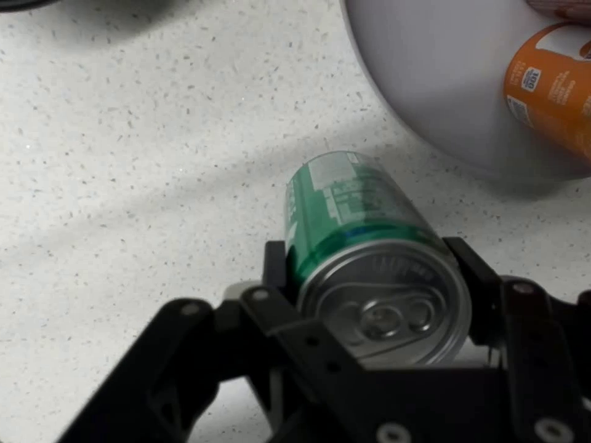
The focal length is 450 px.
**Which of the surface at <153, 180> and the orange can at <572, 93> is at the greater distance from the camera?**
The surface at <153, 180>

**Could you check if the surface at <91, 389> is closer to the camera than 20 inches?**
Yes

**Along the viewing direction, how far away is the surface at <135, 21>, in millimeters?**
232 millimeters

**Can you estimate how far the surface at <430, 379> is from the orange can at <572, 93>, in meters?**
0.168 meters

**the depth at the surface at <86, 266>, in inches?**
11.6 inches

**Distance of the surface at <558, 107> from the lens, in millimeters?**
210 millimeters

